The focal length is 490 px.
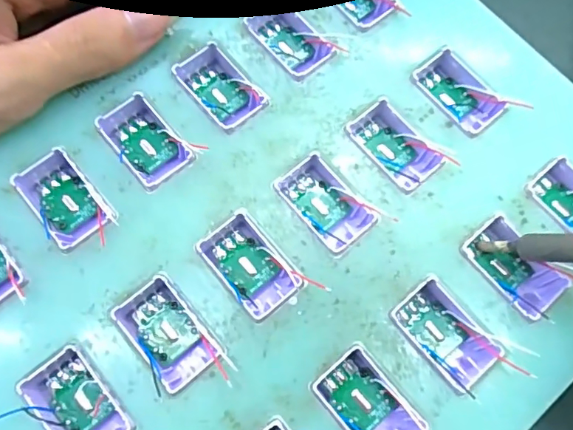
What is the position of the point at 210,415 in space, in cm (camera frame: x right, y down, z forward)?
(-2.2, 5.8, 14.1)

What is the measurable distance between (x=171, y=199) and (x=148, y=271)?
2.4 centimetres

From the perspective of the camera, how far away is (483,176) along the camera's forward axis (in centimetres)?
16.6

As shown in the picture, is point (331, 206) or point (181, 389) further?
point (331, 206)

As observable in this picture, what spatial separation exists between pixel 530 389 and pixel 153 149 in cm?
14.4

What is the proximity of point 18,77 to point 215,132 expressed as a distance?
0.061 meters

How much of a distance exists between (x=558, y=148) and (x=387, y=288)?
79mm

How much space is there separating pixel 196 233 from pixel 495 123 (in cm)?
11.0

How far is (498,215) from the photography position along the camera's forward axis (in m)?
0.161

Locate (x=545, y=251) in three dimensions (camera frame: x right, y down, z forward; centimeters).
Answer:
(7.6, 1.1, 14.4)

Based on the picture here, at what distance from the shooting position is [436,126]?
0.560 ft

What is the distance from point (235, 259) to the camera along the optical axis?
163 mm

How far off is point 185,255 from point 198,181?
25 millimetres

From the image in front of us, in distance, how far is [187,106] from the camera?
0.555 ft

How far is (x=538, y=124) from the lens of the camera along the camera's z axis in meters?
0.172

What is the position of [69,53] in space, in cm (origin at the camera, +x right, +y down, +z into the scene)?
(-6.9, -5.1, 15.7)

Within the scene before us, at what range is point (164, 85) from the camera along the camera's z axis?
17.0 centimetres

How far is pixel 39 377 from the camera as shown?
0.481ft

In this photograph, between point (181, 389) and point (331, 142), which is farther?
point (331, 142)

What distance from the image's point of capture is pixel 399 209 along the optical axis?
0.527 feet

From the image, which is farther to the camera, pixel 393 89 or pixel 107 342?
pixel 393 89
